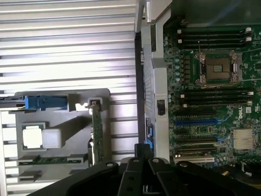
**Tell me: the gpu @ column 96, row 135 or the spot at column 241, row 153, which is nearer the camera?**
the gpu @ column 96, row 135

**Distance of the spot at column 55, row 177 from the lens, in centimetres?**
about 35.9 cm

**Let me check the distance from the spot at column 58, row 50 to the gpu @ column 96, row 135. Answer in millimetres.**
about 220 mm

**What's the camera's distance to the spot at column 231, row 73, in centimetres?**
about 34.8 cm

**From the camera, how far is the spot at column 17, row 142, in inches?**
about 14.4 in

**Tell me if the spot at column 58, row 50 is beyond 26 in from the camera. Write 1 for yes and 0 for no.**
0

